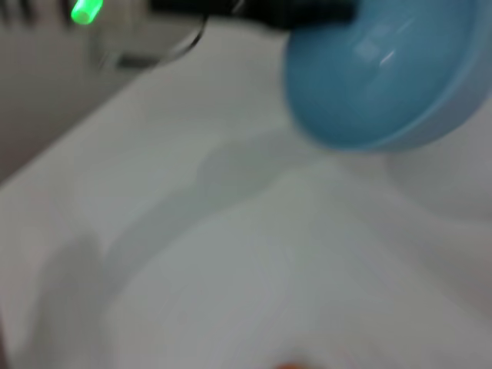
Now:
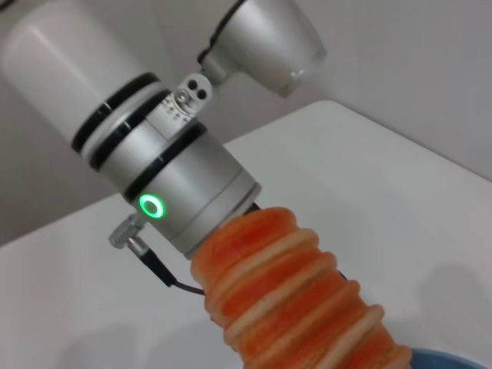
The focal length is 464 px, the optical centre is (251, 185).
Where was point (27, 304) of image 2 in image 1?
[42, 235]
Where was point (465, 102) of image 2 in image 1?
out of view
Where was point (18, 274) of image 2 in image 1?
[28, 214]
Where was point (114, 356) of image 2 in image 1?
[127, 252]
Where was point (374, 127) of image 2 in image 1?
out of view
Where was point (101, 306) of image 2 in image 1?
[106, 217]
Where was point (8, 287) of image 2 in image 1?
[22, 227]
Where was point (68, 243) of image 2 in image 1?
[64, 175]
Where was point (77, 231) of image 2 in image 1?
[69, 163]
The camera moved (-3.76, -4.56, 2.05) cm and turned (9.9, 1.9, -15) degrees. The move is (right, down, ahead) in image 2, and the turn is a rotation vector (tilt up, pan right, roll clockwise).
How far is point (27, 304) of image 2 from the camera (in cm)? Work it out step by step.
Match in image 1: (42, 235)
Lens distortion: small
Corrected for the turn = (42, 235) rotated by (-9.9, -1.9, 15) degrees = (1, 258)
Shift in y = 258 - 304 = -46 px
Pixels from centre = 258 - 185 = 73 px
Depth = (focal length * move down - pixels from centre * move ahead) / shift = (464 * (-4.56) - 73 * 2.05) / (-46) = (-2115.84 - 149.65) / (-46) = -2265.49 / (-46) = 49.2 cm
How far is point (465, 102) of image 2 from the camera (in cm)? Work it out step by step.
Match in image 1: out of view, so can't triangulate
Depth by eye ≈ 47.0 cm
